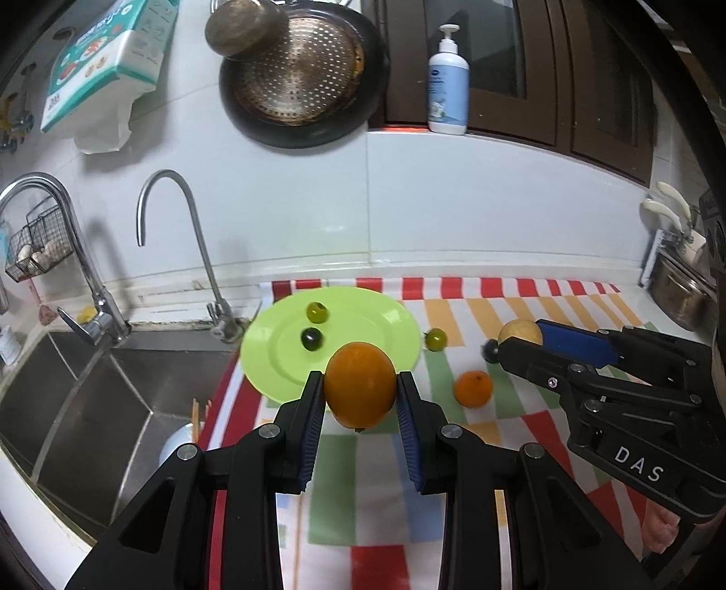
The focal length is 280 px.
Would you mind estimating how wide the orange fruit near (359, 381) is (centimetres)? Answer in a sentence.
The true width of the orange fruit near (359, 381) is 3.0 centimetres.
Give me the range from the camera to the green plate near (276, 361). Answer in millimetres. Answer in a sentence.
From the viewpoint of this photo, the green plate near (276, 361) is 322 millimetres away.
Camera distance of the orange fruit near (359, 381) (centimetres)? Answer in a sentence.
Looking through the camera, the orange fruit near (359, 381) is about 10.7 centimetres away.
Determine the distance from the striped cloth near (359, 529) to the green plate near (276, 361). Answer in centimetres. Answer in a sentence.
The distance of the striped cloth near (359, 529) from the green plate near (276, 361) is about 21.3 centimetres.
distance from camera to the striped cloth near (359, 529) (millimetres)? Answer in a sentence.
The distance from the camera to the striped cloth near (359, 529) is 170 millimetres.
